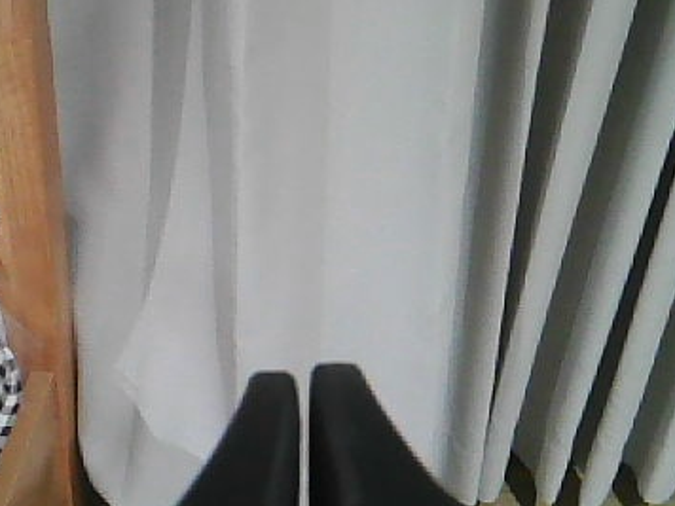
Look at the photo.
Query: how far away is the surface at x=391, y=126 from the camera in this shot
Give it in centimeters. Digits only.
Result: 91
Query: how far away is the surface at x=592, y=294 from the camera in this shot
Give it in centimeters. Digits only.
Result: 117
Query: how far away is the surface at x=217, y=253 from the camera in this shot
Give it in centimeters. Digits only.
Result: 94
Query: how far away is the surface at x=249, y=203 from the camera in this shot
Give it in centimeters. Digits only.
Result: 89
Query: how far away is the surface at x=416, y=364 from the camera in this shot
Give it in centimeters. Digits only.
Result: 103
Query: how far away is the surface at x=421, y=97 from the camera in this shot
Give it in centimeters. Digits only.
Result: 90
